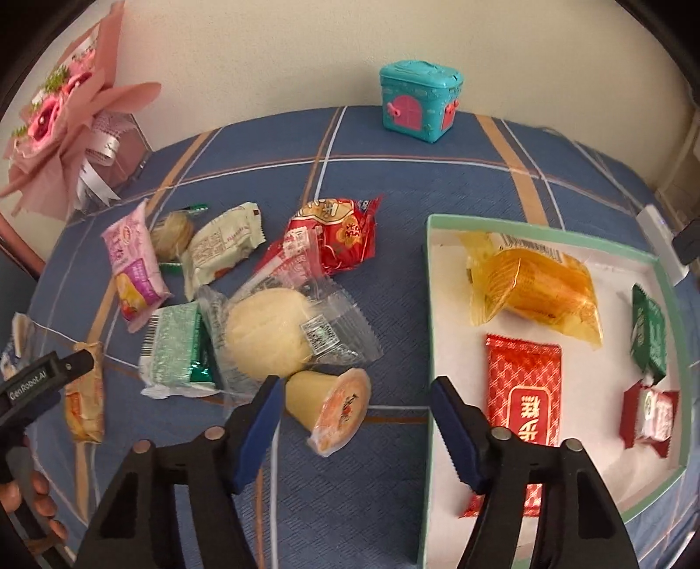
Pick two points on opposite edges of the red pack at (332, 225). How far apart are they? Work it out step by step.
Real size ≈ 4.6 cm
Edge pixels: (332, 198), (334, 272)
Size in pixels = √((334 - 332)² + (272 - 198)²) = 74 px
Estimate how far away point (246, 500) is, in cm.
12.7
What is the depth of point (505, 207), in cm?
20.1
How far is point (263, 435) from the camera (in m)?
0.082
